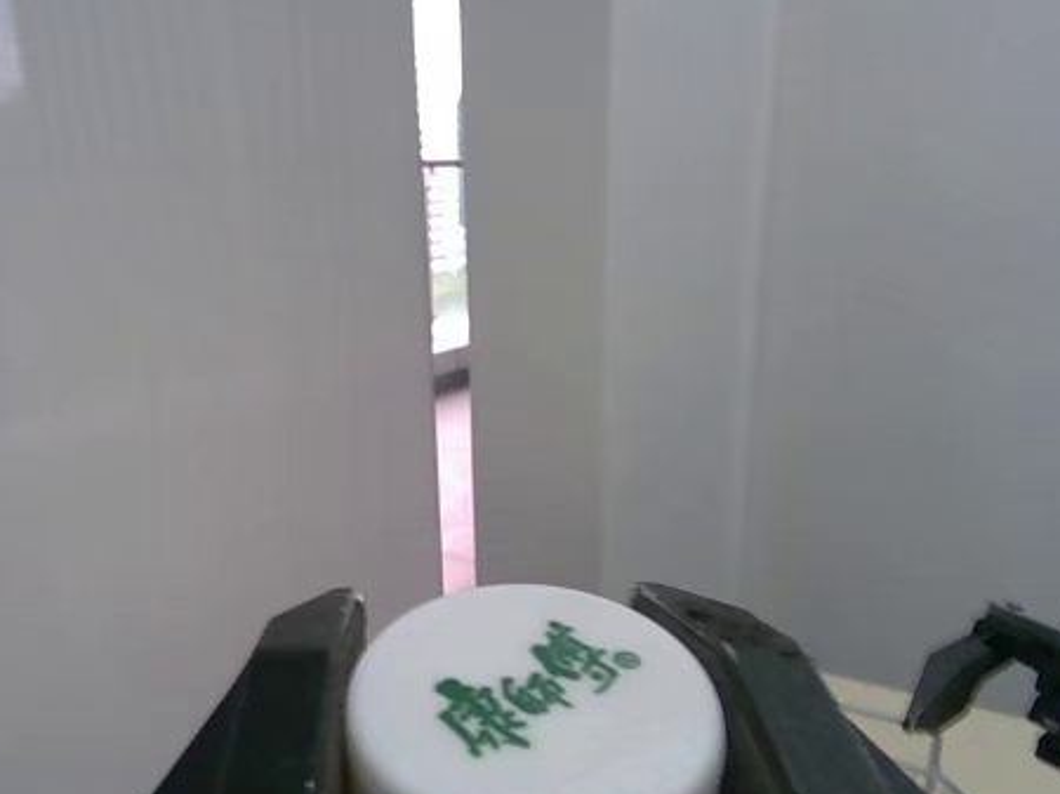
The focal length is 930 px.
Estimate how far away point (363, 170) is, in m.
0.958
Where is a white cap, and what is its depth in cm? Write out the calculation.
Pixel: (538, 733)
Edge pixels: (352, 789), (717, 789)
Span in the image = 717 - 352 = 365 px
Physical span: about 2.7 cm
Depth = focal length * physical span / span in the image = 930 * 2.7 / 365 = 6.9 cm
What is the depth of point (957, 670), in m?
0.277
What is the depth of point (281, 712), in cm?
7.1
